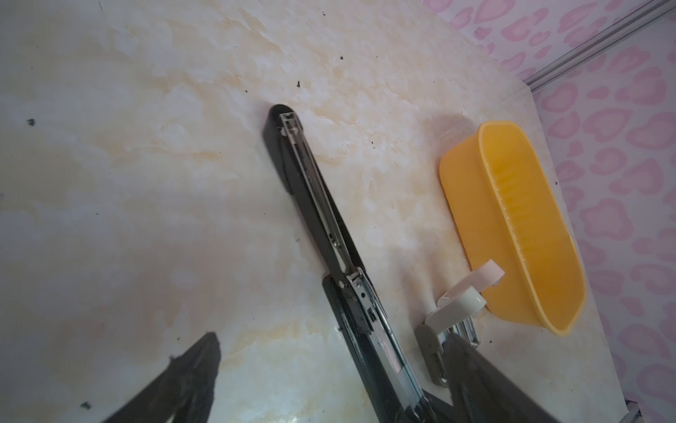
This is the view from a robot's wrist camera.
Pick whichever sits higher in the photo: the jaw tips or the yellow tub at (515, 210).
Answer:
the yellow tub at (515, 210)
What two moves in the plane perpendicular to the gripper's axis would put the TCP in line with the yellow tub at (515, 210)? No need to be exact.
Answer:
30 cm right; 8 cm down
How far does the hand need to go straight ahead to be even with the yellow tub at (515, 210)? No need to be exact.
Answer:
27 cm
